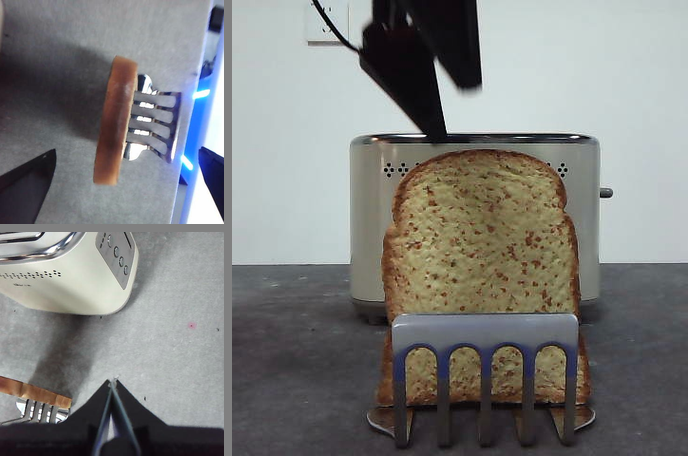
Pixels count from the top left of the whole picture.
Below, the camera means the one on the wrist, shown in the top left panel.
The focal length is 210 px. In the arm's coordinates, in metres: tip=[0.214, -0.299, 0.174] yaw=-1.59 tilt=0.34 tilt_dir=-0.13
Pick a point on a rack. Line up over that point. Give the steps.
Rack: at (154, 122)
Going straight down, the gripper lands at: (124, 131)
Error right in the picture ≈ 0.042 m
Error up in the picture ≈ 0.013 m
Picture right, in the arm's axes = (cos(yaw), sin(yaw)) = (cos(-1.59), sin(-1.59)) = (-0.019, -1.000)
Picture up, in the arm's axes = (-sin(yaw), cos(yaw)) = (1.000, -0.019)
Move = error right × picture right + error up × picture up = 0.042 × (-0.019, -1.000) + 0.013 × (1.000, -0.019) = (0.012, -0.042) m
Goal = tip + move = (0.214, -0.299) + (0.012, -0.042) = (0.226, -0.341) m
Length of the move = √(0.012² + (-0.042)²) = 0.044 m
Lined up before moving (within 0.02 m)? 0.044 ≥ 0.02, so no
